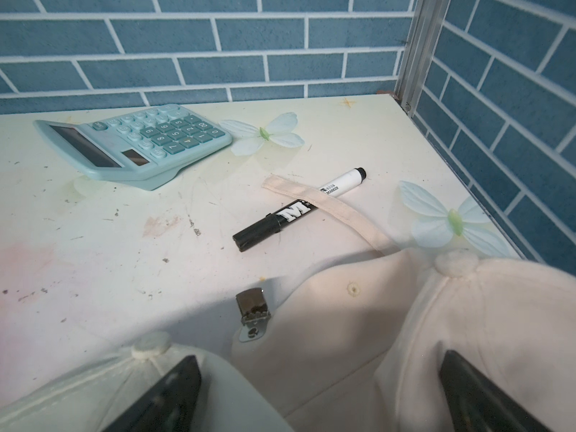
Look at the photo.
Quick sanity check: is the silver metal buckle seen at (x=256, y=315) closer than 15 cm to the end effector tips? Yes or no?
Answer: yes
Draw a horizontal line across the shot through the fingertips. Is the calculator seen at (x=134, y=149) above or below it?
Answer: above
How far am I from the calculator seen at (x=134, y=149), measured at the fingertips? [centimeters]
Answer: roughly 26.7 cm
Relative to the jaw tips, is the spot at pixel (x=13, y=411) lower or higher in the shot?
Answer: lower
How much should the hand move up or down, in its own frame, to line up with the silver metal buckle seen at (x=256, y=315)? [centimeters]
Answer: 3.5 cm down
